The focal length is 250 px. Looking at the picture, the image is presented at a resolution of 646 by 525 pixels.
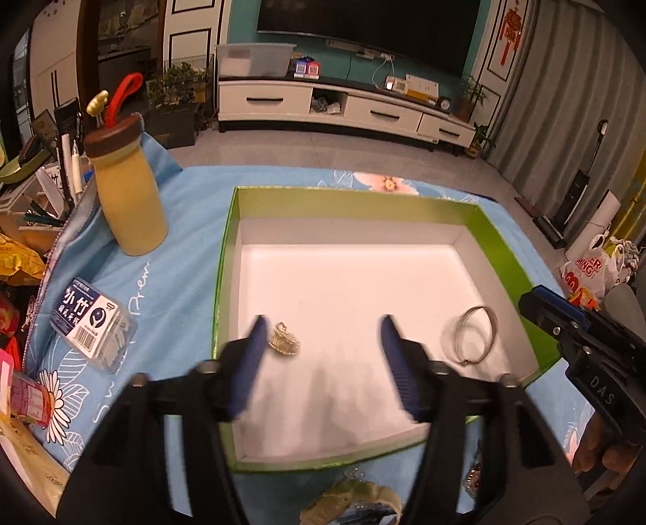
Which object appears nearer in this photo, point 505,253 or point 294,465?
point 294,465

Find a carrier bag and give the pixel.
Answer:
(589,270)

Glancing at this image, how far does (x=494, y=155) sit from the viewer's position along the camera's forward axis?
2.01 metres

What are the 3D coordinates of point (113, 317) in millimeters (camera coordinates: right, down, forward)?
(-166, 49, 140)

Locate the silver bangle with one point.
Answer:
[472,335]

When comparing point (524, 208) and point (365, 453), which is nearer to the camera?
point (365, 453)

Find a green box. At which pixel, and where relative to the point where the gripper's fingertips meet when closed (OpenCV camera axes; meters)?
(502, 248), offset (0.197, -0.043, 0.089)

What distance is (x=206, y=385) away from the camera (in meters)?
0.07

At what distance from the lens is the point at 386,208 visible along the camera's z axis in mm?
240

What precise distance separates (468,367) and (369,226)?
6.99 inches

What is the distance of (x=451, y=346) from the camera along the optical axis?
20.5 centimetres

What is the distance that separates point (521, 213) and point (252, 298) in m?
2.14

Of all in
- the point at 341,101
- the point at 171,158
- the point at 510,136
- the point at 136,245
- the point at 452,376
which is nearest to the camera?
the point at 452,376

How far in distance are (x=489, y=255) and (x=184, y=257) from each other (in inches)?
13.15

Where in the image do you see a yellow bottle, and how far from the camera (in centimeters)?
(127, 201), 17.7 centimeters

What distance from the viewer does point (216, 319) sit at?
12.0cm

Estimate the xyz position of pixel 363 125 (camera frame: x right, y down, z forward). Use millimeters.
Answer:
(292, -922, 1570)

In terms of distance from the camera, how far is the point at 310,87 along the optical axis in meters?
1.29

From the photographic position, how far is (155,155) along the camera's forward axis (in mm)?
253

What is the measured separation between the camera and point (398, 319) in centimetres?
22.0

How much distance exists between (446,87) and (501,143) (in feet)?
2.90
